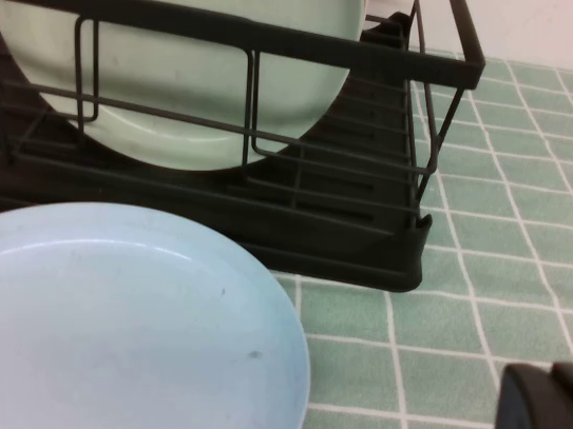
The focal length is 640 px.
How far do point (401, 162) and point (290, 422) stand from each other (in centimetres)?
21.7

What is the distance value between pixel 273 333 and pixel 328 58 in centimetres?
12.9

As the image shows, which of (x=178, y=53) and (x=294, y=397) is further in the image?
(x=178, y=53)

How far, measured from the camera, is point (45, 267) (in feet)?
1.049

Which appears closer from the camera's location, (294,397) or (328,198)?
(294,397)

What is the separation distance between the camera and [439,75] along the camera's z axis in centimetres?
28.2

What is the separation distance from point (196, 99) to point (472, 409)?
0.752 feet

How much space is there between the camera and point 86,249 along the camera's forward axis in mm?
329

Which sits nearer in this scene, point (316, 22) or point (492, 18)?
point (316, 22)

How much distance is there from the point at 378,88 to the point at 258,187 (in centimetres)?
16.8

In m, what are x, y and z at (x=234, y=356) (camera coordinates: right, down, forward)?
(-0.024, 0.067, 0.296)

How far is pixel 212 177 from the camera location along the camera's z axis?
38.2cm

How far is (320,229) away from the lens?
13.95 inches

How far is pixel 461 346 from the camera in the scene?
13.21 inches

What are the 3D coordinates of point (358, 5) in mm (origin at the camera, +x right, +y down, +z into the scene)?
(39, -113, 351)

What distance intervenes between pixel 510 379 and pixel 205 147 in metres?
0.297

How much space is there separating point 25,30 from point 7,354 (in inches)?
7.14

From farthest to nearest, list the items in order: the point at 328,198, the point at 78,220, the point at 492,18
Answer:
1. the point at 492,18
2. the point at 328,198
3. the point at 78,220

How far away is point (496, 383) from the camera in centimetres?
32.0

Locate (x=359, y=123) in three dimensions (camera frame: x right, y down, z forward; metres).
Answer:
(0.051, -0.064, 0.453)

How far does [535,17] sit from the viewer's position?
596mm

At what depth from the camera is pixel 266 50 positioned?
0.284m

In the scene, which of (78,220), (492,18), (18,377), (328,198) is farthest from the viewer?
(492,18)
